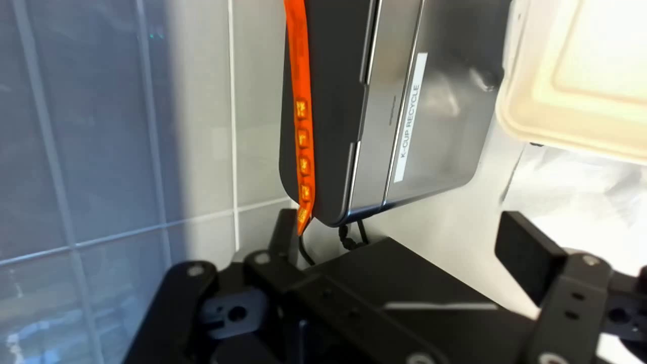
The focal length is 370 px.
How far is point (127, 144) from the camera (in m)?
0.449
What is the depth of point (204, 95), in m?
0.490
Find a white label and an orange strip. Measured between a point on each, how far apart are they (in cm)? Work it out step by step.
White label: at (421, 59), depth: about 31.5 cm
Orange strip: at (295, 39), depth: about 34.2 cm
Difference across the image: about 11.3 cm
Depth difference = 34.2 - 31.5 = 2.7 cm
Total distance = sqrt(difference across the image^2 + depth difference^2) = sqrt(11.3^2 + 2.7^2) = 11.6 cm
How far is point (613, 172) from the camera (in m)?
0.334
